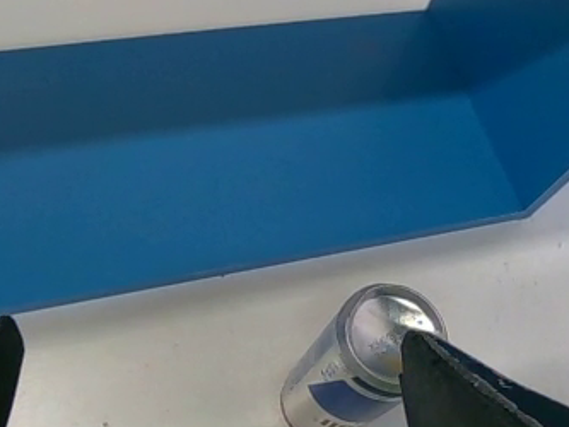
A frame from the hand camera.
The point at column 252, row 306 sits 43.6 centimeters from the camera.
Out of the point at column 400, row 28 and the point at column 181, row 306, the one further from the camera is the point at column 400, row 28.
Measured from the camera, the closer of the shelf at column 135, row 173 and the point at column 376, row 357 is the point at column 376, row 357.
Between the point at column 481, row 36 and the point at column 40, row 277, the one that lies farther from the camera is the point at column 481, row 36.
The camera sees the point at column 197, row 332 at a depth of 41.9 centimeters.
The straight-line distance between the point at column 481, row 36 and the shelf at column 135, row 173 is 28.2 centimeters.
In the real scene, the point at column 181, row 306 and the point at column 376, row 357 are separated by 17.4 centimeters, point to point.
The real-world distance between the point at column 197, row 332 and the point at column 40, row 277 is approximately 10.4 centimeters.
